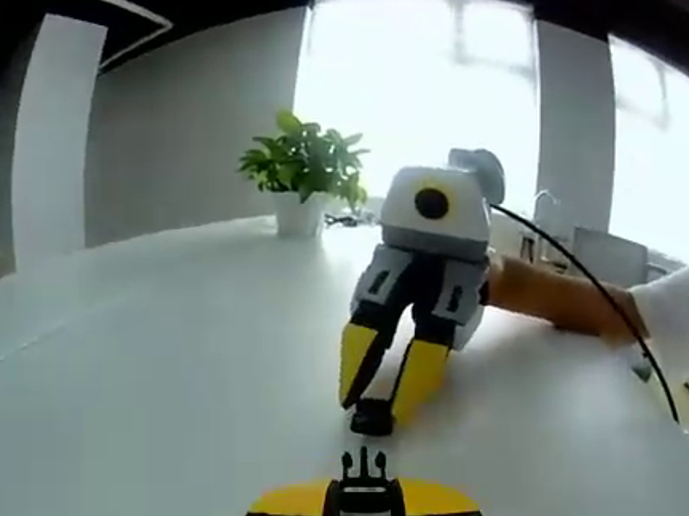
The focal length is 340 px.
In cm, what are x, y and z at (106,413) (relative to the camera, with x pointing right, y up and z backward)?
(-14.9, -8.6, -15.3)

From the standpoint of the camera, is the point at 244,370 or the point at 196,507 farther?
the point at 244,370

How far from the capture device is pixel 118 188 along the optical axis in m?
2.76

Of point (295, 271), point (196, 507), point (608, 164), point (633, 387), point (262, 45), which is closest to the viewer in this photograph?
point (196, 507)

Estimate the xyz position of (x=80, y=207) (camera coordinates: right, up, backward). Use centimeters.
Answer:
(-210.7, 53.3, -210.3)

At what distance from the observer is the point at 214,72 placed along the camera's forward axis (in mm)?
2354

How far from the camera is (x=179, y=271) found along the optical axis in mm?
514

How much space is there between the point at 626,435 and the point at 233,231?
3.521ft

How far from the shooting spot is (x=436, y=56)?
6.622ft

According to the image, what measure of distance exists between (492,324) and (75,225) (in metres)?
2.91

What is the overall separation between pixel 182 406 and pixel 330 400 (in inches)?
3.68

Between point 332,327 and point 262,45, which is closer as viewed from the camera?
point 332,327

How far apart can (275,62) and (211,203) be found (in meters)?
1.21

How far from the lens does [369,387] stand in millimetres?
209

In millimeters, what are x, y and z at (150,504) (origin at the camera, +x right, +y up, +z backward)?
(-87, -100, -99)

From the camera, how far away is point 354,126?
2.26m

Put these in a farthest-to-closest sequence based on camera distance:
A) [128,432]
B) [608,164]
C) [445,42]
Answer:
[445,42] → [608,164] → [128,432]

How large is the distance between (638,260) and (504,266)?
156.8 centimetres

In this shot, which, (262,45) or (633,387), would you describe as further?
(262,45)

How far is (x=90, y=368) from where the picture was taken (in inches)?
7.88

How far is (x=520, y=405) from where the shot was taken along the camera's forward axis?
19.0cm

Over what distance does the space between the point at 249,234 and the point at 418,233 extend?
847 mm

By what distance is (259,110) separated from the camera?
2324 millimetres
